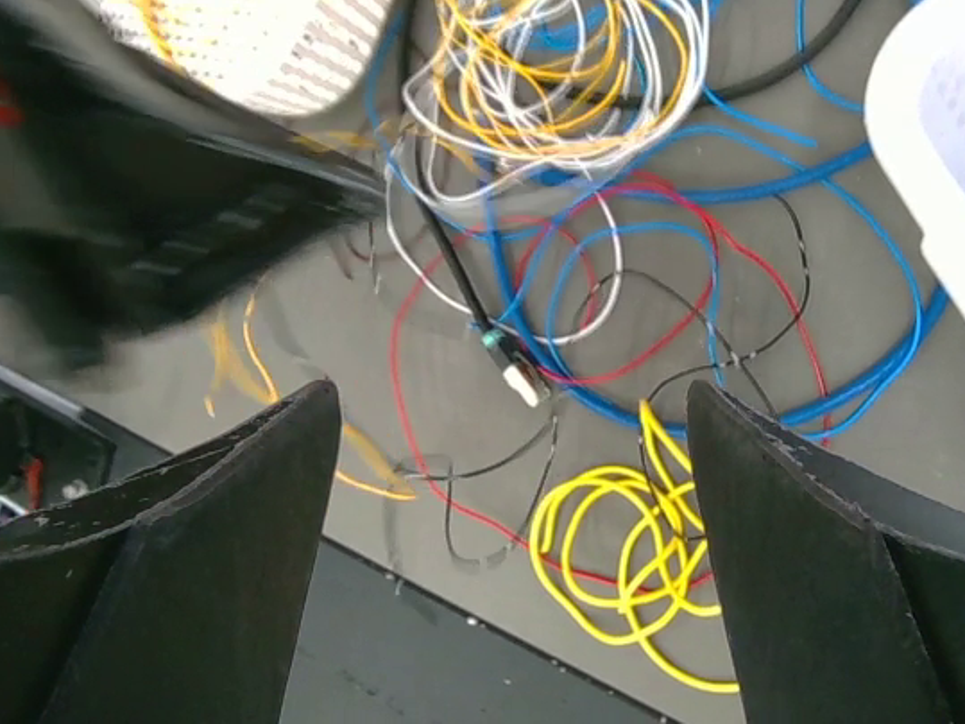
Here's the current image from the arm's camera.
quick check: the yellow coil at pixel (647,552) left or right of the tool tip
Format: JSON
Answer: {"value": "right"}
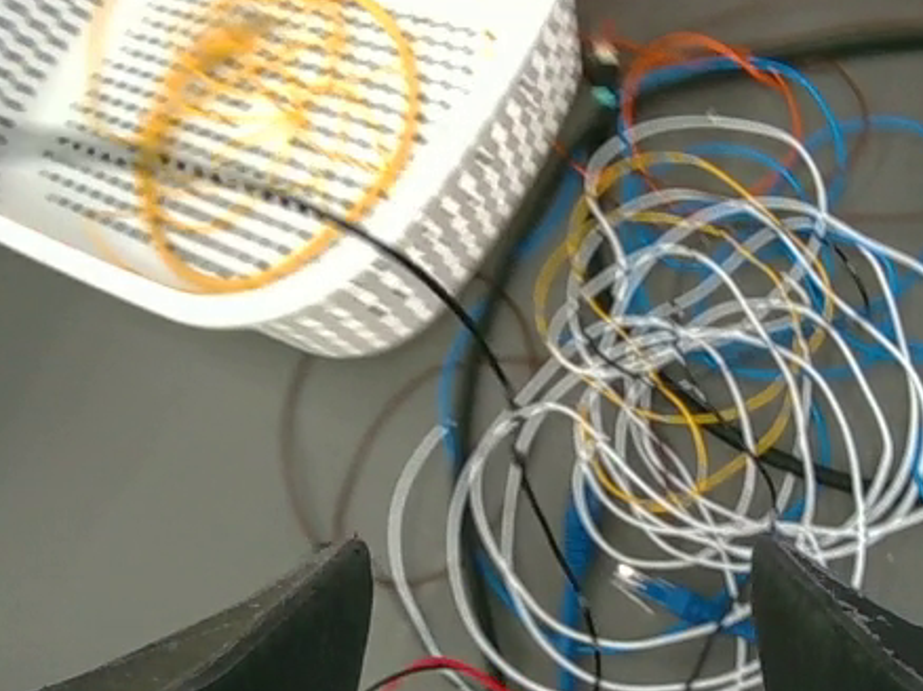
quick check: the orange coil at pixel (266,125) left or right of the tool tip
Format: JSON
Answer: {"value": "left"}
